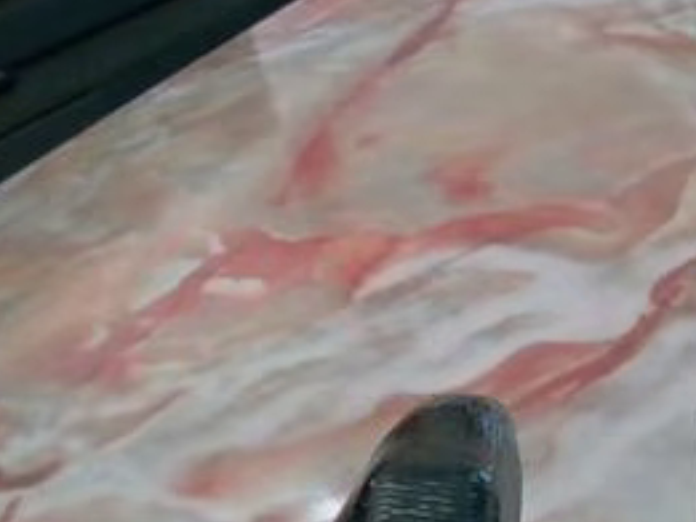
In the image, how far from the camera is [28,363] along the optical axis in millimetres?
367

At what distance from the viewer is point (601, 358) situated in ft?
0.905

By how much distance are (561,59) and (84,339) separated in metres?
0.259

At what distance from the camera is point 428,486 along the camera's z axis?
0.075m

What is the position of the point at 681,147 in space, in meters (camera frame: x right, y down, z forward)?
(0.119, -0.041, 0.382)

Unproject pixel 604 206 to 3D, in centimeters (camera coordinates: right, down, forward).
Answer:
(8.5, -1.8, 35.6)

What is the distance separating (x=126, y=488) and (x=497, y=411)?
20.7cm

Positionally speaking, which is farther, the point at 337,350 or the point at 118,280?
the point at 118,280

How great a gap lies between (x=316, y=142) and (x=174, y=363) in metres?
0.177

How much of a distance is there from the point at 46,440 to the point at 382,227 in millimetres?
134

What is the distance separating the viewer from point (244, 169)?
1.595 ft

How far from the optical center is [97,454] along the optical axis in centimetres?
30.3

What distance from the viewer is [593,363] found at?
274 mm

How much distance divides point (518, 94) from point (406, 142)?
5.9 centimetres

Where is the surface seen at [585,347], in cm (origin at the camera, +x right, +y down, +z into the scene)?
(6.3, 2.3, 28.2)

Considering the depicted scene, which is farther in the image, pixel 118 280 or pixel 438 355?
pixel 118 280

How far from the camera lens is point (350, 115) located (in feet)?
1.686

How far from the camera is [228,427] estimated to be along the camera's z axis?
297 millimetres

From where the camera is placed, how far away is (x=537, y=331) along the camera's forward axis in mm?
296

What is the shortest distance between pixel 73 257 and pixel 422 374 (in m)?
0.199
